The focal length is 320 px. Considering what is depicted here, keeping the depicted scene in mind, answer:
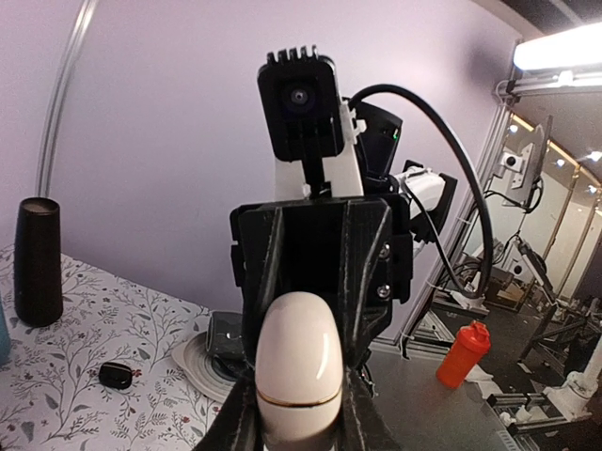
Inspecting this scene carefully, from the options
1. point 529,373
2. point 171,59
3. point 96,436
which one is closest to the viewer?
point 96,436

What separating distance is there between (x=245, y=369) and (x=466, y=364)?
52.3 cm

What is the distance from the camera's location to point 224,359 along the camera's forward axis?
51.8cm

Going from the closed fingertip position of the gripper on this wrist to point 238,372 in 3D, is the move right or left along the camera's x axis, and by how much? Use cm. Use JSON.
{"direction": "left", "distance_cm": 10.4}

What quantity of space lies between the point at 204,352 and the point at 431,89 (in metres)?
0.725

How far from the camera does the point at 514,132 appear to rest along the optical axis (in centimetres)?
65.1

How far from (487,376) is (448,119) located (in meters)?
0.724

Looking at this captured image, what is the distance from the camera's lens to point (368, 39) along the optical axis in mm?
610

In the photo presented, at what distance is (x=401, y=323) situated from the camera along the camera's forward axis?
807 mm

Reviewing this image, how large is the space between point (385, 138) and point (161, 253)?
0.634 m

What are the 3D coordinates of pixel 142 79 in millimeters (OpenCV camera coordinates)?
(-343, -313, 605)

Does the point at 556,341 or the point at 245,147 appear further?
the point at 556,341

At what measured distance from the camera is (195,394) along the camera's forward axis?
0.448 metres

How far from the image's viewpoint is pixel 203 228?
27.55 inches

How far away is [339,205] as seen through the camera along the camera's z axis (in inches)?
6.15

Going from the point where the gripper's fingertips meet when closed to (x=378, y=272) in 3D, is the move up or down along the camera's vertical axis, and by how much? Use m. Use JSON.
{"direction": "up", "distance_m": 0.026}

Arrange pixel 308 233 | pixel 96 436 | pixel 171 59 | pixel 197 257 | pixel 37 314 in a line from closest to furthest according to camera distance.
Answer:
pixel 308 233
pixel 96 436
pixel 37 314
pixel 171 59
pixel 197 257

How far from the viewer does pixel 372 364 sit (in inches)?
27.26

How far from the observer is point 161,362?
48.4 cm

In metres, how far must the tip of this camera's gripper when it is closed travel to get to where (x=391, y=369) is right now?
0.705

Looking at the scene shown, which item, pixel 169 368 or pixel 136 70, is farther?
pixel 136 70

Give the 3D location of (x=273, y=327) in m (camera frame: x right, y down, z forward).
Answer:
(-0.006, 0.026, 0.076)

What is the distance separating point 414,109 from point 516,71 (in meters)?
0.284

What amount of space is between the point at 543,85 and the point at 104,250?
1.065m

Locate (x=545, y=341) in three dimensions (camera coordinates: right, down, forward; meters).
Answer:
(2.680, 1.309, 2.600)

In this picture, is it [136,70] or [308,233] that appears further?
[136,70]

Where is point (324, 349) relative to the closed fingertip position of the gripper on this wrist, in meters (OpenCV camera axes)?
(0.006, -0.022, -0.023)
